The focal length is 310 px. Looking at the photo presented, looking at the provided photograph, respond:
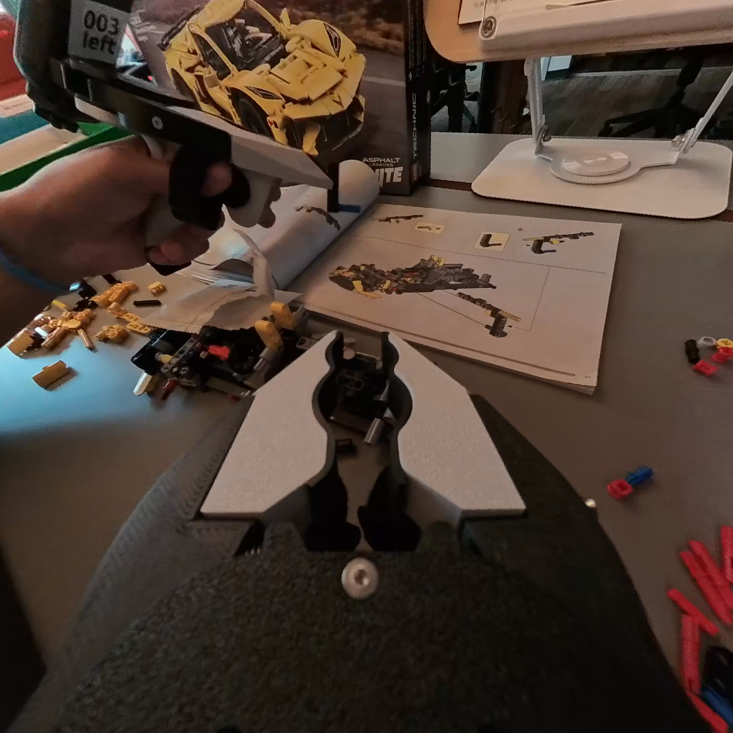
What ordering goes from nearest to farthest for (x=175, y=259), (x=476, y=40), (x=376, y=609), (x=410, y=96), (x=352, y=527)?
(x=376, y=609) < (x=352, y=527) < (x=175, y=259) < (x=476, y=40) < (x=410, y=96)

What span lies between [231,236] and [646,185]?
456 millimetres

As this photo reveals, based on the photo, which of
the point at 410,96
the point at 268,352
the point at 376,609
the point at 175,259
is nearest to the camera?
the point at 376,609

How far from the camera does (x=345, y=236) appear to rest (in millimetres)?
338

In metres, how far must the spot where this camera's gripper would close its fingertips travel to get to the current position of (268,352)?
0.067

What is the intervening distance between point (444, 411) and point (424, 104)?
0.398m

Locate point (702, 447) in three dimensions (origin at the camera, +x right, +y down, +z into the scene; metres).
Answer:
(0.174, 0.042, 0.159)

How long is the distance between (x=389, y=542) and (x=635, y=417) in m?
0.154

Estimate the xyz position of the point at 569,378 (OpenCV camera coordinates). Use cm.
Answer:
(12.6, 0.7, 19.1)

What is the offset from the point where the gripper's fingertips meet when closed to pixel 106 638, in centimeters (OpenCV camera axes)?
(-3.8, 5.6, -10.6)

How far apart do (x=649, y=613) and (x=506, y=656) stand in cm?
14.2

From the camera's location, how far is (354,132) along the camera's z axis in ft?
1.167

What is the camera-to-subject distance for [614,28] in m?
0.208

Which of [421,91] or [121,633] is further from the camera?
[421,91]

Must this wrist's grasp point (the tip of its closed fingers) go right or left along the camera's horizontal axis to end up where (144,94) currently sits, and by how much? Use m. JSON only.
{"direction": "left", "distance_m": 0.130}

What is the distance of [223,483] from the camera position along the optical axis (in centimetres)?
6.9

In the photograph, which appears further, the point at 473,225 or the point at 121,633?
the point at 473,225

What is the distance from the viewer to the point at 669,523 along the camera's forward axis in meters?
0.142

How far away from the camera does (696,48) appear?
1.299 m

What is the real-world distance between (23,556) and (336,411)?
0.665ft

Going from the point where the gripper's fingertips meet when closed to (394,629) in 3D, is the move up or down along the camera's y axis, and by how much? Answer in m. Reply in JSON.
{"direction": "down", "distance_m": 0.053}

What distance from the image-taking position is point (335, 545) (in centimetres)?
15.9

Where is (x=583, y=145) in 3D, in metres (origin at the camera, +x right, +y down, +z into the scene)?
(0.265, -0.269, 0.375)

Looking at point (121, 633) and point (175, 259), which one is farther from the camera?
point (175, 259)

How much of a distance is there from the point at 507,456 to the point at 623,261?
0.891 ft

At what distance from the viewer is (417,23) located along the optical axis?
285 millimetres

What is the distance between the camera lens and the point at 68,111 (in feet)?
0.648
